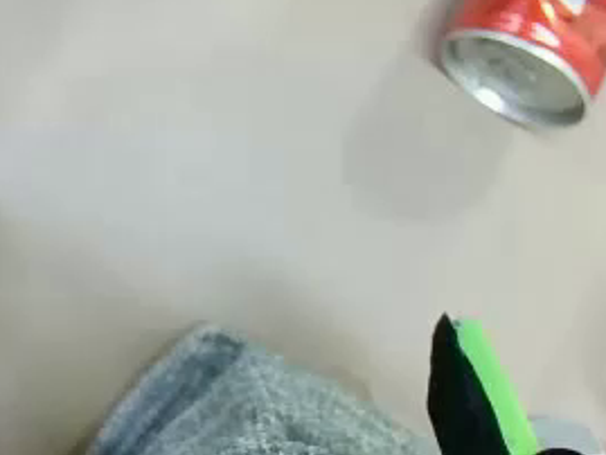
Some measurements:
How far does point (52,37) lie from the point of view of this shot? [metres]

Approximately 0.240 metres

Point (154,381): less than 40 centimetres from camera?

Yes

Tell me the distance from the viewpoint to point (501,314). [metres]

Approximately 0.279 metres

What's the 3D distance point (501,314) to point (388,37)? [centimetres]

Approximately 10.2 centimetres

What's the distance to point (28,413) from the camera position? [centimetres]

Approximately 23.5 centimetres

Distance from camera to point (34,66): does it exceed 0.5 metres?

No

